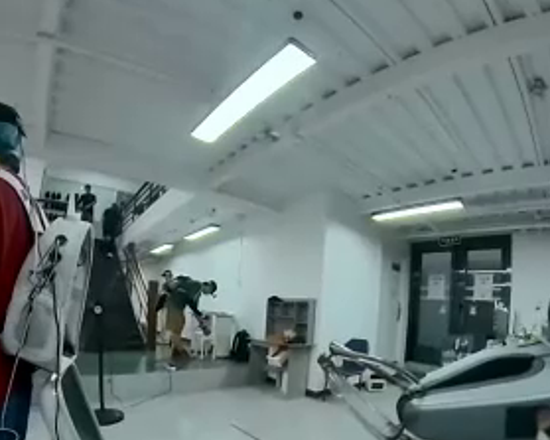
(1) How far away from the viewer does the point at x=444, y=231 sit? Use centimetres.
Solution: 446.8 centimetres, roughly.
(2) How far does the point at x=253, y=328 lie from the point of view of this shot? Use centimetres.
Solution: It's roughly 430.8 centimetres from the lens.
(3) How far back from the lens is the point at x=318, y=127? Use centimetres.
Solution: About 258.0 centimetres.
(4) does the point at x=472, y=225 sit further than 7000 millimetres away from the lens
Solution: no
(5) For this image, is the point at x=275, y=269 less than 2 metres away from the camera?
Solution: no
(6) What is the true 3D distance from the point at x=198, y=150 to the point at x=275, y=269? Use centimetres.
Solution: It comes to 194.7 centimetres.
